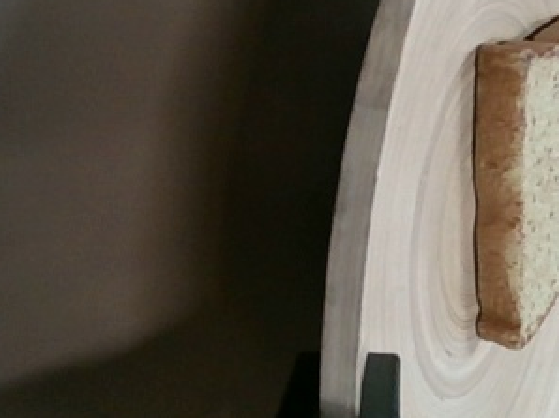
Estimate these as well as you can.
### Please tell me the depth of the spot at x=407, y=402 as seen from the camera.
9.0 in

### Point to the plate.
x=496, y=29

